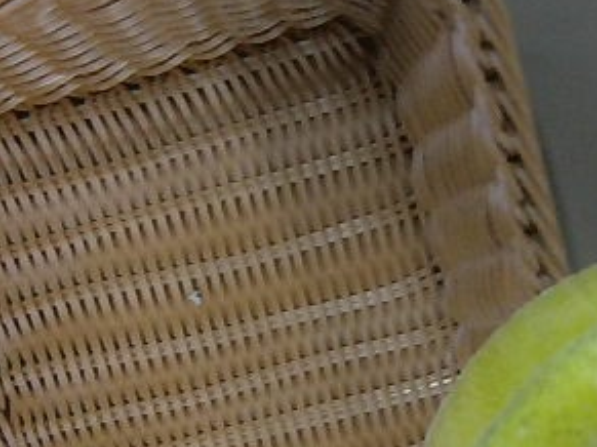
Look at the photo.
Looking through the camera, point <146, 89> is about 34.5 centimetres away.
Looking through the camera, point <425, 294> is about 33.6 centimetres away.
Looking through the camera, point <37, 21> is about 29.3 centimetres away.
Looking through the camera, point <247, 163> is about 34.0 centimetres away.
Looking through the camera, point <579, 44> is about 32.8 centimetres away.
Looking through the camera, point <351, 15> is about 32.7 centimetres away.
